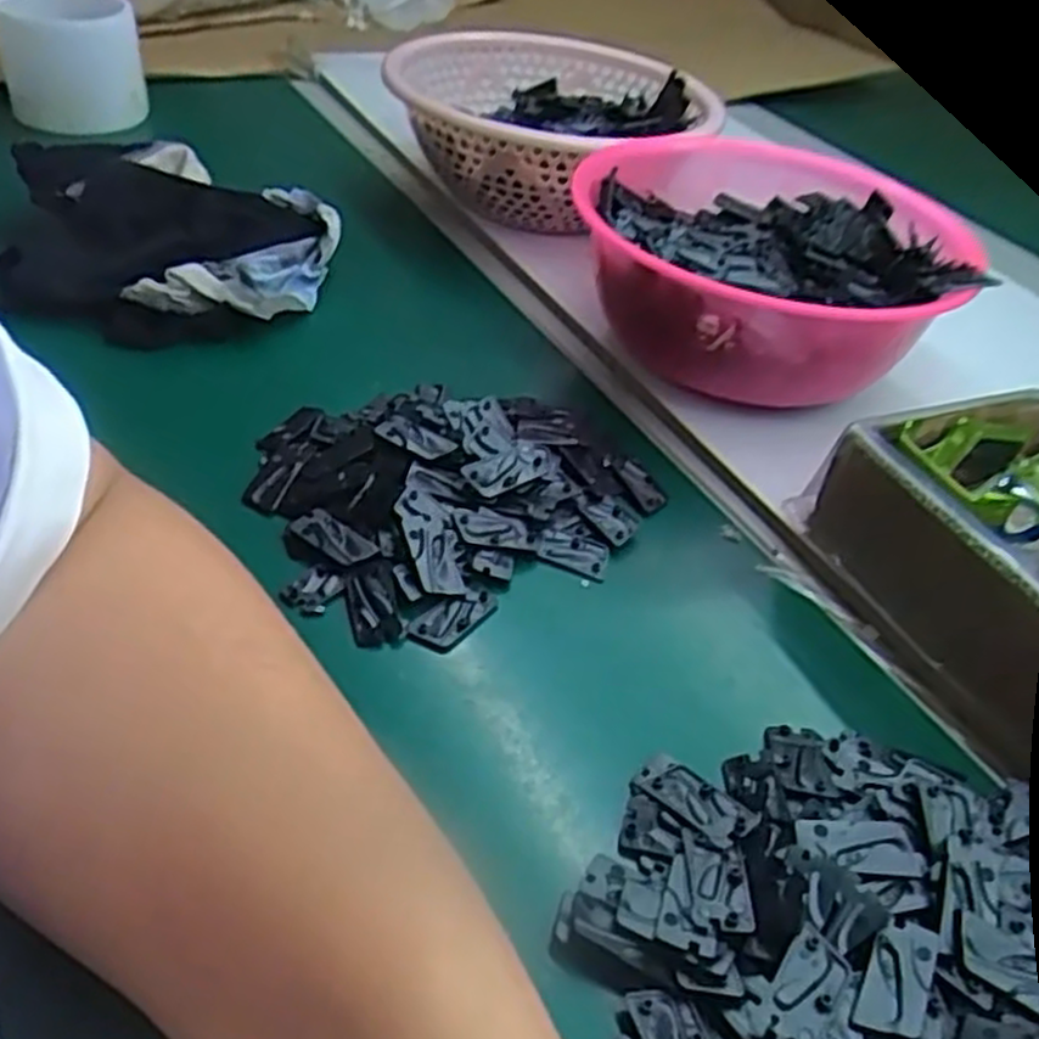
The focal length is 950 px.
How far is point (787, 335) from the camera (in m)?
0.44
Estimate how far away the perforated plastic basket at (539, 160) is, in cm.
60.9
